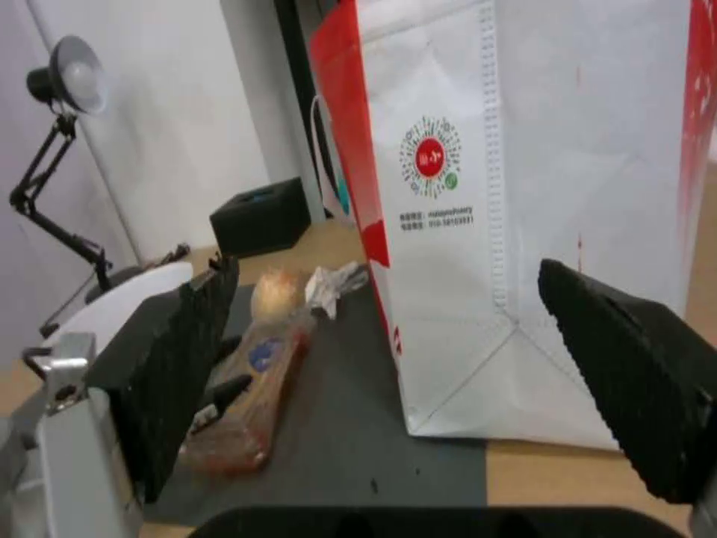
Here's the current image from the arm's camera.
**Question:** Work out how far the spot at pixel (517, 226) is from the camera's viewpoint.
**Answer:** Depth: 10.2 inches.

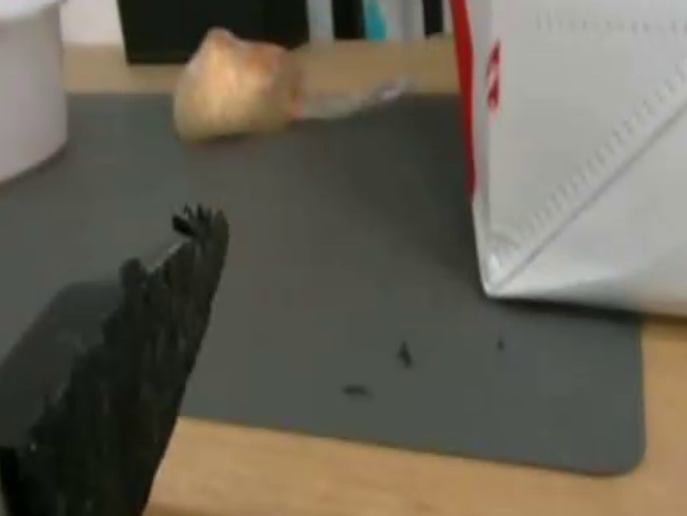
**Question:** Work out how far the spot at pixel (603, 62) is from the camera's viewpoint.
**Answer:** Depth: 9.9 inches.

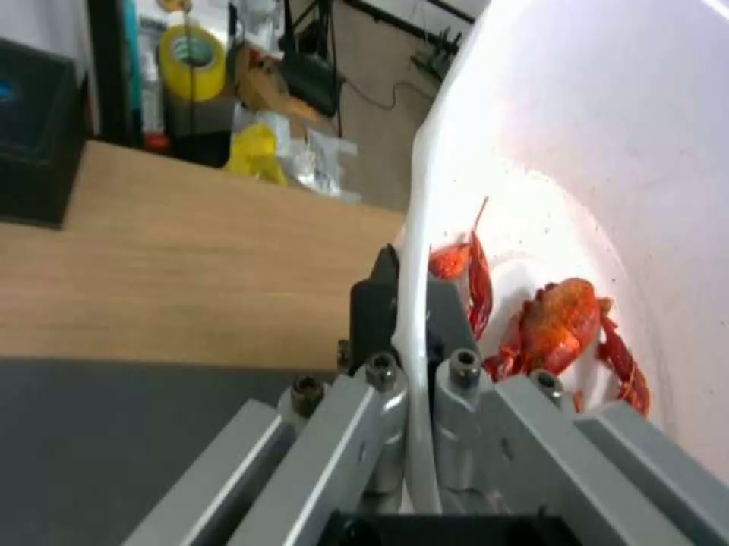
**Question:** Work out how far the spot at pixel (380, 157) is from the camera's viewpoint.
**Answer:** Depth: 88.7 inches.

